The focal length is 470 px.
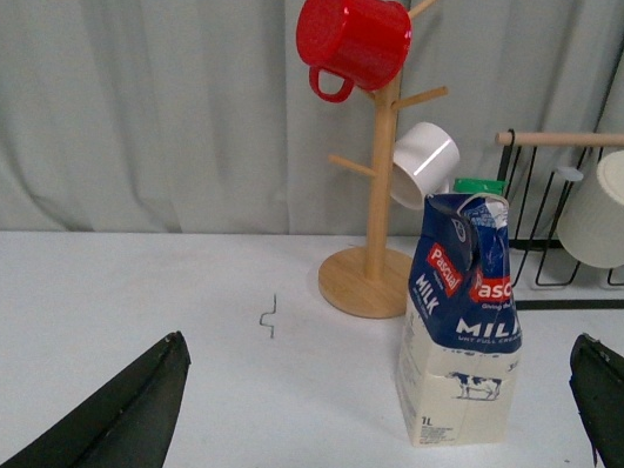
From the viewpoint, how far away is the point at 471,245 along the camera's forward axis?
0.276 metres

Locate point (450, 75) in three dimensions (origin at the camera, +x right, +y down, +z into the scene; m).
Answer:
(0.145, -0.165, 0.485)

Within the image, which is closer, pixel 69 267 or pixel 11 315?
pixel 11 315

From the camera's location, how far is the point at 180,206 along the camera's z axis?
0.601m

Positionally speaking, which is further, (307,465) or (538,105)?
(538,105)

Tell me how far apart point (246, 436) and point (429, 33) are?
0.406 m

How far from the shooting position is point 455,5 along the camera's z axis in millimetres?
446

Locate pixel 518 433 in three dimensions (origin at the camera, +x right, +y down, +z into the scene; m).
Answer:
(0.168, 0.162, 0.372)

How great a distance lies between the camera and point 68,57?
48.4cm

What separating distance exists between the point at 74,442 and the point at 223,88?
18.88 inches

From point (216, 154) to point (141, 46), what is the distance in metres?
0.136

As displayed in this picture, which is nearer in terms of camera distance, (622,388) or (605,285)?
(622,388)

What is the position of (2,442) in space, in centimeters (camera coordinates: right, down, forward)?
(-24.2, 16.3, 37.1)

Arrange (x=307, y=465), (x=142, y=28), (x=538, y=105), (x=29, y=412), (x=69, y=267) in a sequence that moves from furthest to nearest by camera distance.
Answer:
(x=69, y=267)
(x=538, y=105)
(x=142, y=28)
(x=29, y=412)
(x=307, y=465)

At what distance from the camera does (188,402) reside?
40.3 centimetres

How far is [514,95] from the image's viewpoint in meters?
0.511

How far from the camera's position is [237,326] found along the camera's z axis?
48.3cm

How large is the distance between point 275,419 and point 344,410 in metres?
0.059

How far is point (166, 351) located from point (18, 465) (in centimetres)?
3.0

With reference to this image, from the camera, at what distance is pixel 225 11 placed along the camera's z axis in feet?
1.523

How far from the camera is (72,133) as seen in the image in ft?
1.755

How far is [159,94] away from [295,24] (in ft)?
0.536

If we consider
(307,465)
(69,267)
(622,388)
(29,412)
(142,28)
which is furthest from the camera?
(69,267)
